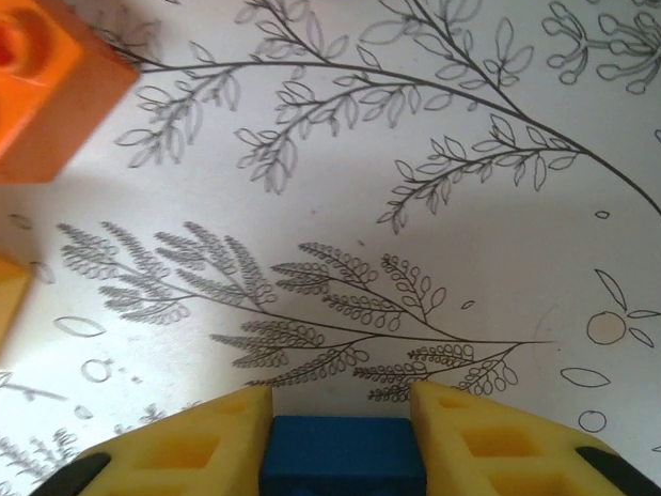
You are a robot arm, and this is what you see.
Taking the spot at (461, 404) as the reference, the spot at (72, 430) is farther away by 2.3 centimeters.
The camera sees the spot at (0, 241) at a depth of 9.5 centimeters.
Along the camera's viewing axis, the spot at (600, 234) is 8.9 centimeters out.
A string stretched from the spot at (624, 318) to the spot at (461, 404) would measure 4.5 centimeters.
